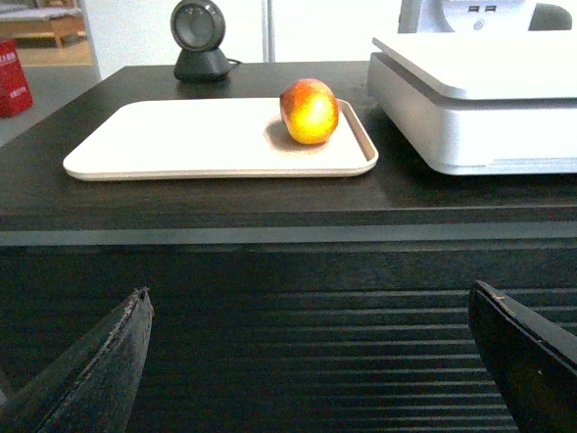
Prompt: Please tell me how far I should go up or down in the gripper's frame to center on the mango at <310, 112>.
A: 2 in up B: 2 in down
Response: B

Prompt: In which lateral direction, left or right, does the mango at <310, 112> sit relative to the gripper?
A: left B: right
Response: B

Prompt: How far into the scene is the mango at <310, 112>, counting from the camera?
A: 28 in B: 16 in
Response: B

